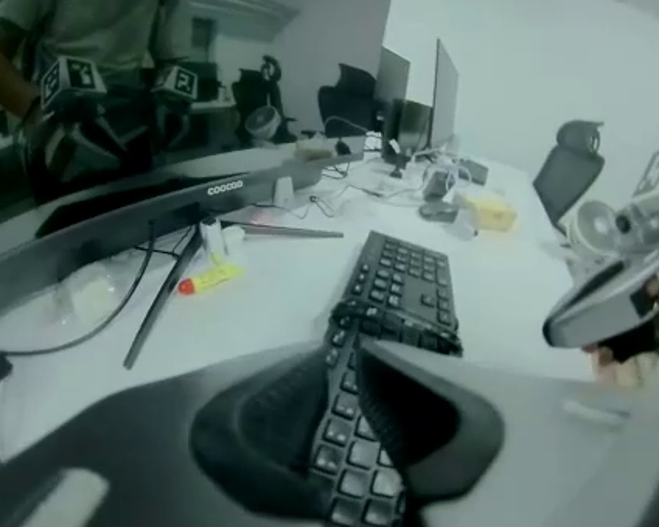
From this vantage point, how far off is the surface at (345, 409), in centimeters? A rough figure will do.

It's 15 cm away.

How far does the surface at (191, 95) lie from the point of view of this shot, in centimeters? A rough figure will do.

Depth: 16 cm.

Let me know the depth of the dark monitor at (223, 95). In centimeters, please. A rough figure will do.

Looks like 18 cm.

